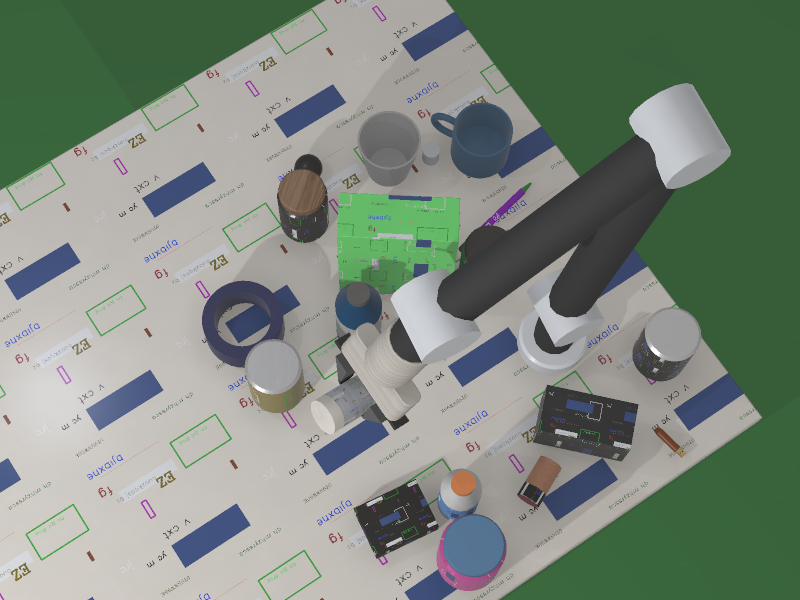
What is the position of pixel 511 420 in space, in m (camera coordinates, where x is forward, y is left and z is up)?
(2.109, -0.151, -0.163)

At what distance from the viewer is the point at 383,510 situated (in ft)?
6.696

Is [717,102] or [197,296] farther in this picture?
[717,102]

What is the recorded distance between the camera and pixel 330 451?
6.860 ft

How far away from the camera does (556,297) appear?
193.2 centimetres

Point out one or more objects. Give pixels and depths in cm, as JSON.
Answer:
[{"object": "cup", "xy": [388, 146], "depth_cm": 222.1}, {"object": "box", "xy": [395, 238], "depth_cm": 195.0}]

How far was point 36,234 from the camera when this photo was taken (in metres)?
2.177

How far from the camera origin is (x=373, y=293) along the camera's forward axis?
2025 mm

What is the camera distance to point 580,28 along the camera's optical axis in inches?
128.07

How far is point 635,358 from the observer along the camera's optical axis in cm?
211.8

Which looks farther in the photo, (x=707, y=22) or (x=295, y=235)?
(x=707, y=22)

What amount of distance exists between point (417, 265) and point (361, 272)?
0.273ft

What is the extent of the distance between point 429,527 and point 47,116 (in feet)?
4.968

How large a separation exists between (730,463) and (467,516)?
45.98 inches

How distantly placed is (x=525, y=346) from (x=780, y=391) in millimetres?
1083

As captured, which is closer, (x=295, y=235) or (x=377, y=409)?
(x=377, y=409)

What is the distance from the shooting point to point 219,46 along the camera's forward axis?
10.571ft

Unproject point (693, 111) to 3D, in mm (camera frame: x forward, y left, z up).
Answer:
(1523, -286, 184)
